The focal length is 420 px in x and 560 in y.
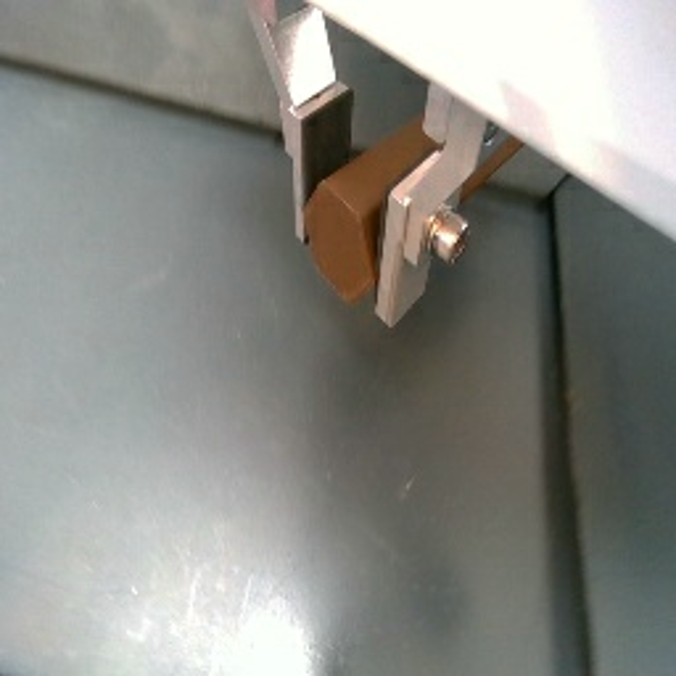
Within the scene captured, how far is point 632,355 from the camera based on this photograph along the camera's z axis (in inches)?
5.67

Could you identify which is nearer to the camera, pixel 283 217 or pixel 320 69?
pixel 320 69

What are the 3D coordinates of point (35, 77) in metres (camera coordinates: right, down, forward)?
(-0.184, -0.124, 0.257)

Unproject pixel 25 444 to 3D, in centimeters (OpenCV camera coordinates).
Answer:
(-10.9, 2.8, 14.6)

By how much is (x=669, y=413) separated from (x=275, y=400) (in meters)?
0.131

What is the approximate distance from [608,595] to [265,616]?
100mm

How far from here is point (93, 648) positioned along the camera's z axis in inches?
4.68

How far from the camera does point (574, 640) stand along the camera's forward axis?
12.5cm

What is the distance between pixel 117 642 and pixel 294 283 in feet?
0.388

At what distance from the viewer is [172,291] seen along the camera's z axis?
182mm

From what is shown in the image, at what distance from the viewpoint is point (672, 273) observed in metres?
0.148

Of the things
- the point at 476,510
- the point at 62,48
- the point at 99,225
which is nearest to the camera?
the point at 476,510

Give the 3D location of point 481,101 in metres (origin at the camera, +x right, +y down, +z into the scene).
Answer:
(0.027, -0.032, 0.074)

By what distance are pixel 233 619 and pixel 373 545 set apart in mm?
47

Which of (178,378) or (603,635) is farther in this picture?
(178,378)

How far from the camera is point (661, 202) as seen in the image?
6.1cm

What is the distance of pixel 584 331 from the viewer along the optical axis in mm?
161

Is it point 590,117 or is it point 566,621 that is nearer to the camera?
point 590,117

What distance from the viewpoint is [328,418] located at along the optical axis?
6.16 inches

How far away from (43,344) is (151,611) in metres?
0.096

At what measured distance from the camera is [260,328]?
175 mm

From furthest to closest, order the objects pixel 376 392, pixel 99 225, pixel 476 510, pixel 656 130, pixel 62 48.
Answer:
pixel 62 48 → pixel 99 225 → pixel 376 392 → pixel 476 510 → pixel 656 130

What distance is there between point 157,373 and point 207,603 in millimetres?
70
